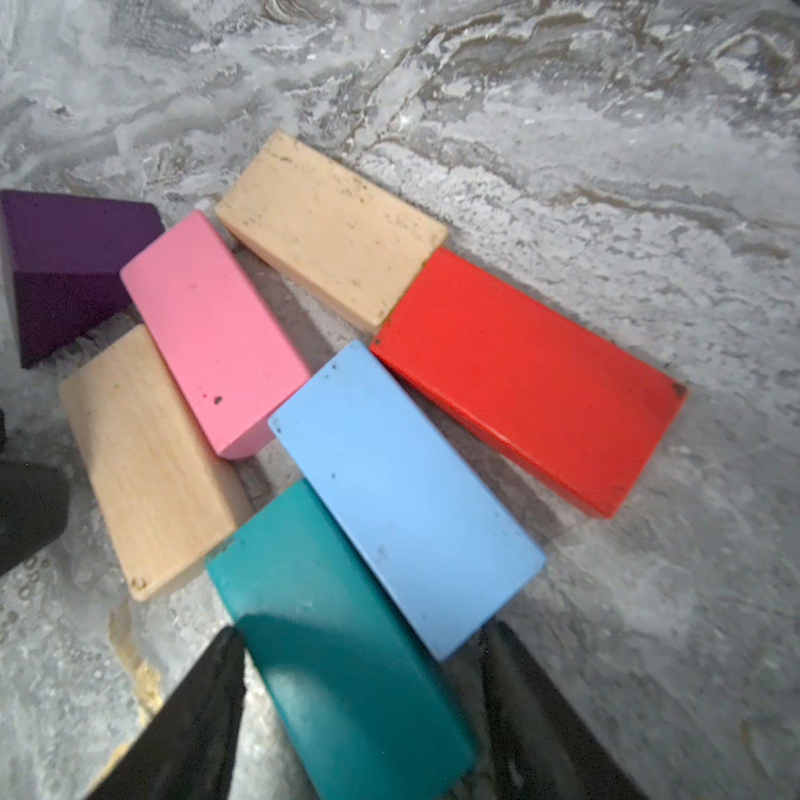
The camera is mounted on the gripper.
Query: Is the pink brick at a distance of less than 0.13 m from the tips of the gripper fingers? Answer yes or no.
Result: Yes
